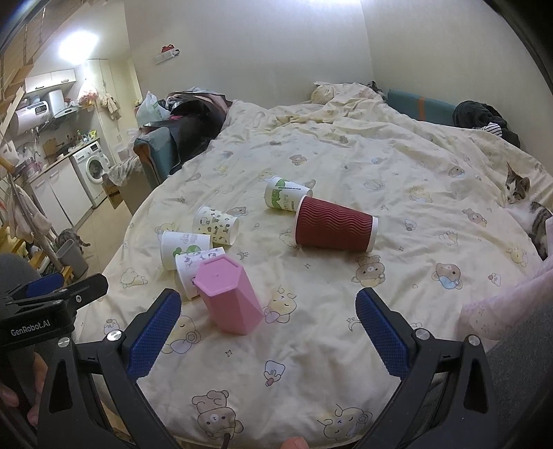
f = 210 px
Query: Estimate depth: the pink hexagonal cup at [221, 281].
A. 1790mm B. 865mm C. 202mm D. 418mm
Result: C. 202mm
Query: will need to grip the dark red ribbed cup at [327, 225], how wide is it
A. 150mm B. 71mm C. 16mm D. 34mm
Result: B. 71mm
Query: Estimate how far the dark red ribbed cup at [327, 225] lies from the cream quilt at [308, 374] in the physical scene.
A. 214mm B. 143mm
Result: A. 214mm
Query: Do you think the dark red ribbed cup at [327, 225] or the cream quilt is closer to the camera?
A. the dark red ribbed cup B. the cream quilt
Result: B. the cream quilt
